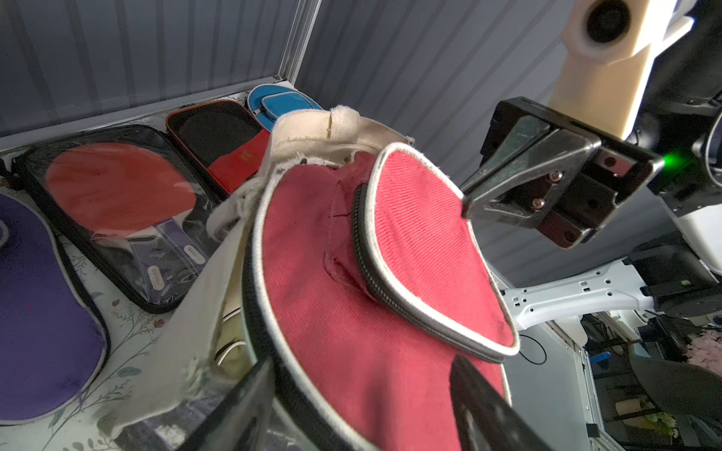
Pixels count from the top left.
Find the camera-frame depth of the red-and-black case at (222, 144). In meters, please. roughly 0.479 m
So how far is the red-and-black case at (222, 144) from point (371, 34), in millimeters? roughly 449 mm
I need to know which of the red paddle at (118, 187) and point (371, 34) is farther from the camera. point (371, 34)
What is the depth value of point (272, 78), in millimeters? roughly 729 mm
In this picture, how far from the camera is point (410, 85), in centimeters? roughly 65.4 cm
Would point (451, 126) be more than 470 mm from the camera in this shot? yes
